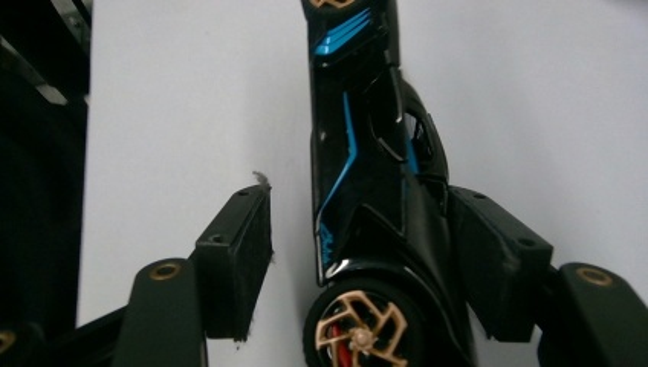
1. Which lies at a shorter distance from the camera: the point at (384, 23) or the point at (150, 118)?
point at (384, 23)
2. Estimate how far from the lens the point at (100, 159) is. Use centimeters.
16.0
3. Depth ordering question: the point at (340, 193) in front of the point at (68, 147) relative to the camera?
yep
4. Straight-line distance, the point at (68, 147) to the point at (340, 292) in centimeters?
26.5
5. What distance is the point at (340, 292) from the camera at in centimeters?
7.3
